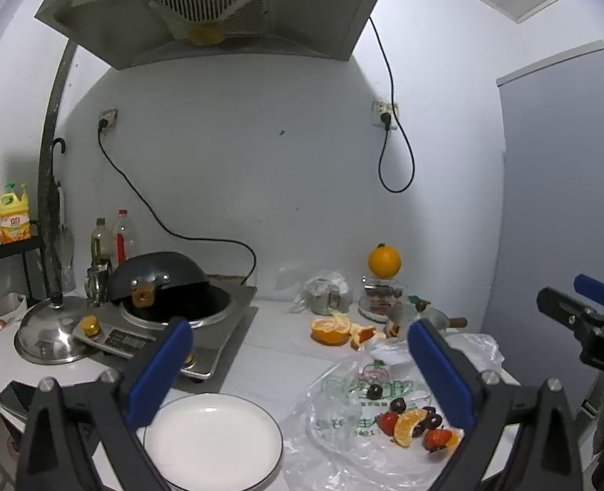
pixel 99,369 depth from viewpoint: 0.364 m
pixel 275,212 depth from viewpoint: 0.810 m
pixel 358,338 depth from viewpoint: 0.580 m
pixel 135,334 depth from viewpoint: 0.399 m
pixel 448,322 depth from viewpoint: 0.560 m
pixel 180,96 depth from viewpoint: 0.728 m
